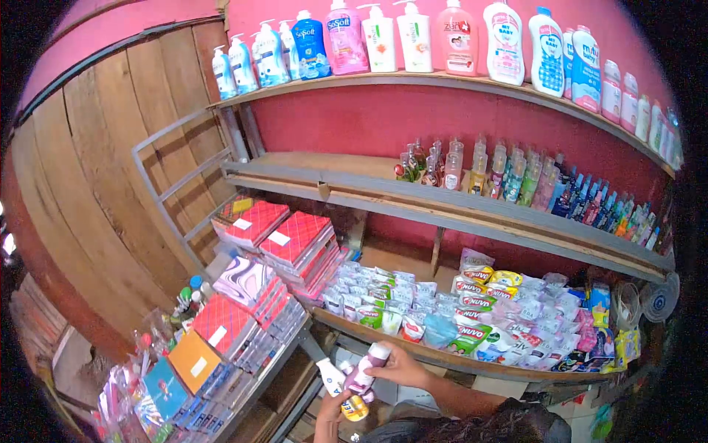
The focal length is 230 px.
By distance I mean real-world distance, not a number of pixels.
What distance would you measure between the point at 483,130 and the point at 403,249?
61.0 cm

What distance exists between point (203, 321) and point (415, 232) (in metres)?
0.91

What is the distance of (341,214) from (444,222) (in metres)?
0.59

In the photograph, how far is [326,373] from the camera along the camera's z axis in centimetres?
42.4

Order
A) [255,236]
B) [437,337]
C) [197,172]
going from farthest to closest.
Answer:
[197,172]
[255,236]
[437,337]

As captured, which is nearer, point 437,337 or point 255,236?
point 437,337

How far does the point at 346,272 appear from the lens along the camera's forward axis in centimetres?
85.6

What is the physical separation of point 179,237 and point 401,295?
1.00m

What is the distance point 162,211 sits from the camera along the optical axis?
775mm

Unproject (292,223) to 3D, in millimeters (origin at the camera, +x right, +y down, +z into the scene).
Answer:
(-216, 10, 915)

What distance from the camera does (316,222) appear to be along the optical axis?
0.89 meters

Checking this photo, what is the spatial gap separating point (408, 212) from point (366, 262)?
1.778ft

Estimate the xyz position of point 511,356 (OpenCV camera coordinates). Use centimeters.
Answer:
(55.3, 44.7, 49.1)

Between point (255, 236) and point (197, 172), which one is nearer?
point (255, 236)

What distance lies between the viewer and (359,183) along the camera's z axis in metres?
0.65

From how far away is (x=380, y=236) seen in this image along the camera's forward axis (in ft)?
3.41

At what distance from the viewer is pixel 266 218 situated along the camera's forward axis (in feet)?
2.96

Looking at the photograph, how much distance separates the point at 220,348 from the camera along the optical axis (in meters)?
0.53

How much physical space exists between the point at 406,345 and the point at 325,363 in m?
0.42

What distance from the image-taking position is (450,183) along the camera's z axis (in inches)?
22.26

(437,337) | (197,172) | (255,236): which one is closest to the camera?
(437,337)

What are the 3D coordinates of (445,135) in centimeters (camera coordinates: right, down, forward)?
(35.6, -30.2, 70.2)
